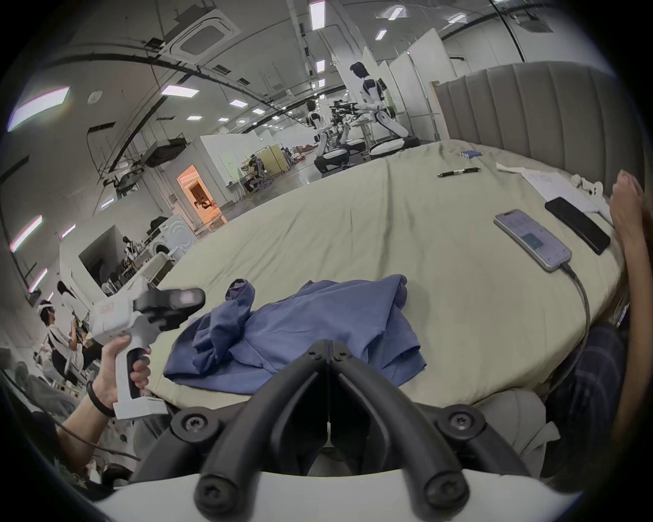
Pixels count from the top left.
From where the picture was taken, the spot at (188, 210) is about 6.51m away.
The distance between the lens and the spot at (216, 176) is 6.07m.
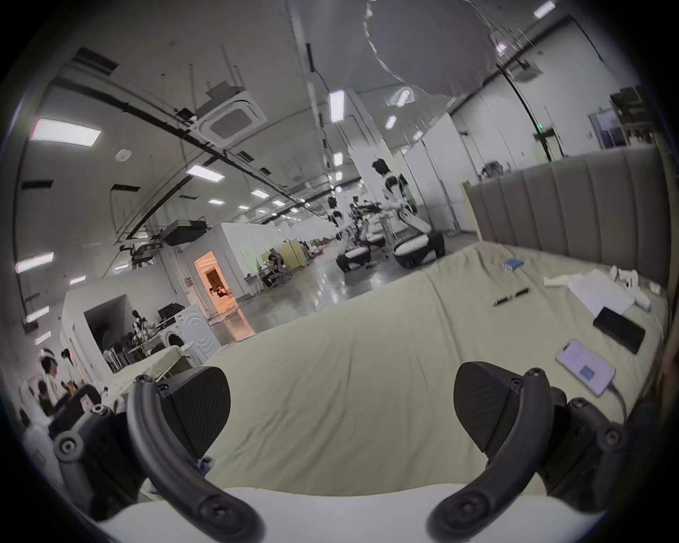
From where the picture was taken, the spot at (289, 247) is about 7.71m away.
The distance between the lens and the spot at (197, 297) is 6.68m.
